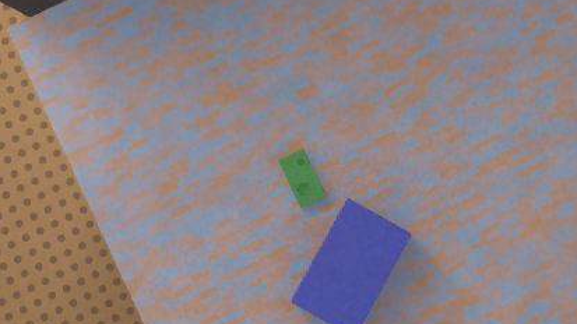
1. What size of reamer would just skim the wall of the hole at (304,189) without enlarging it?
around 0.023 m
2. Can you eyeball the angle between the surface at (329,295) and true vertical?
around 90°
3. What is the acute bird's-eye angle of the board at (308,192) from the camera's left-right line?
around 64°
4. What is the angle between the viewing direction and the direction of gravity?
around 4°
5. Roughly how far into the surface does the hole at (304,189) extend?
around 0.006 m
